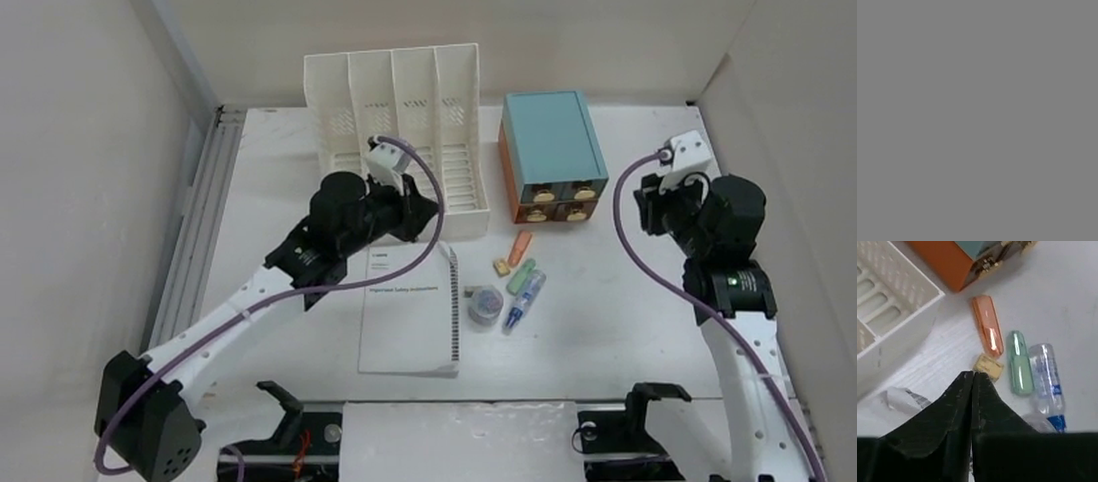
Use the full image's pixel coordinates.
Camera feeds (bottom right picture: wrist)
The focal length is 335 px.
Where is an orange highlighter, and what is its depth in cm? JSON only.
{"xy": [986, 324], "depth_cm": 42.3}
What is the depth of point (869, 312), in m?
0.391
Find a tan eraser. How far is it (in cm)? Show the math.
Pixel: (988, 365)
Endpoints: (977, 360), (1001, 375)
Apparent size = sqrt((1001 - 977)^2 + (375 - 360)^2) = 28 px
Actual size ≈ 3.4 cm
Depth = focal length * actual size / apparent size = 335 * 3.4 / 28 = 40.7 cm
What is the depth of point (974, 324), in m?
0.432
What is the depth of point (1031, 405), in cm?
41.3
